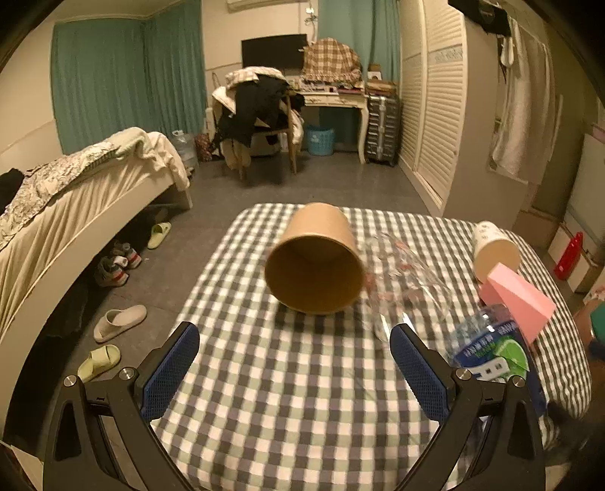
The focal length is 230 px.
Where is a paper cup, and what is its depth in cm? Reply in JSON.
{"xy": [315, 261], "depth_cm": 27.1}
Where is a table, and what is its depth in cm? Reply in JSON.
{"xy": [265, 416], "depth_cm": 14.9}
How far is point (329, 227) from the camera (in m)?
0.197
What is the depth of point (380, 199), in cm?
154.8
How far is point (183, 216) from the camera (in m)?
1.464
